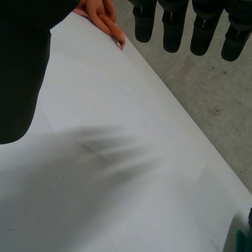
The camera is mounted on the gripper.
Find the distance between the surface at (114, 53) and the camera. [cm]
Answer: roughly 53.5 centimeters
